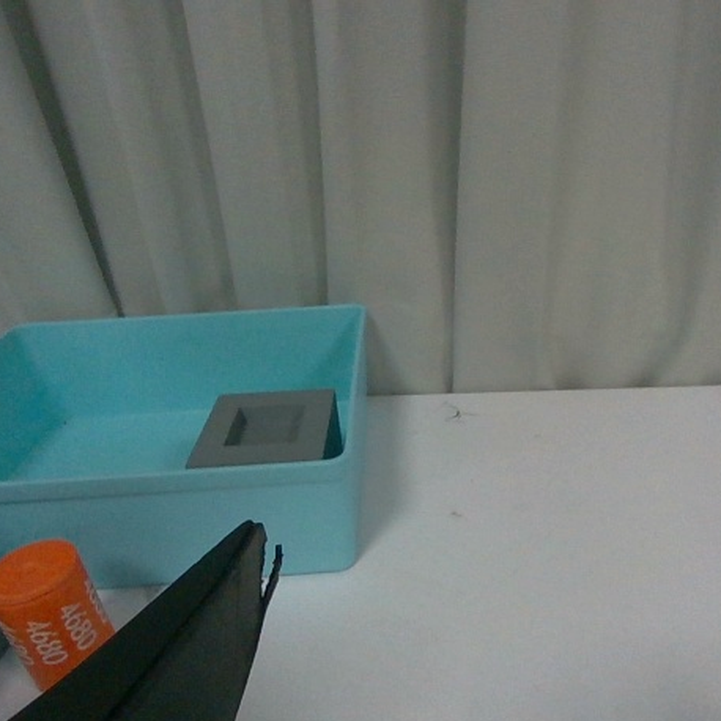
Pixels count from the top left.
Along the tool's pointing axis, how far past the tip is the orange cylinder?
14.5 cm
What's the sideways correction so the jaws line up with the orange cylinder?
left by 21.5 cm
